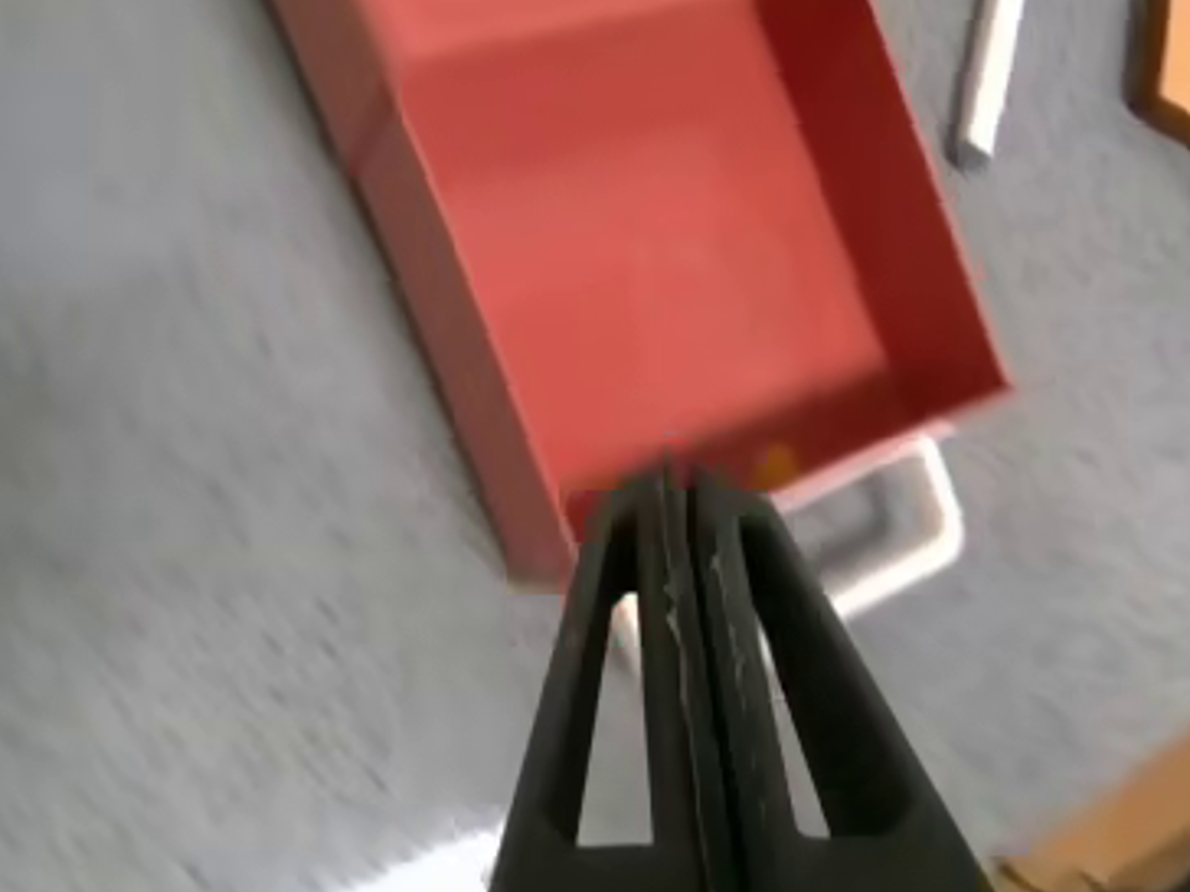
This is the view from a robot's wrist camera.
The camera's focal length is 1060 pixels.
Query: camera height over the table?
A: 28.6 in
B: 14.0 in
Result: B
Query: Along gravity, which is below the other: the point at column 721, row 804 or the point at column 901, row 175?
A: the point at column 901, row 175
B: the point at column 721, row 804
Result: A
